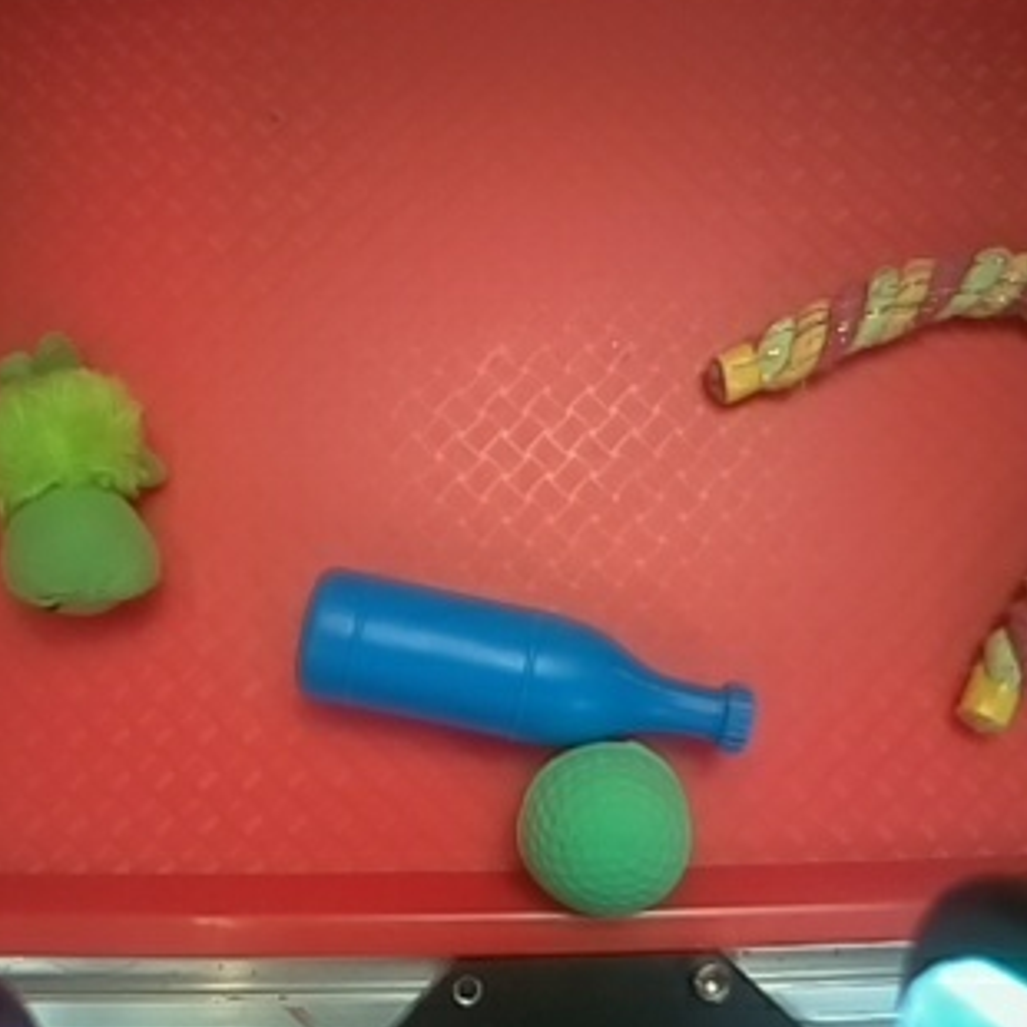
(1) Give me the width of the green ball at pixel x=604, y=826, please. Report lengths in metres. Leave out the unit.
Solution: 0.040
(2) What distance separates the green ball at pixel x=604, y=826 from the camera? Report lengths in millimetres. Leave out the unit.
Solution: 243
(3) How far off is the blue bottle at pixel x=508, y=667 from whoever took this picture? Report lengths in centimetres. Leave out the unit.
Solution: 25.0
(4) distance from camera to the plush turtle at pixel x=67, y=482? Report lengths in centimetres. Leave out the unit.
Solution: 25.3
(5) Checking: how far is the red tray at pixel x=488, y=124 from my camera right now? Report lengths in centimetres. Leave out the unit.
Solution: 28.9
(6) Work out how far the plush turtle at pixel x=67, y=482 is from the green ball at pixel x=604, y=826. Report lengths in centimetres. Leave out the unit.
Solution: 14.7
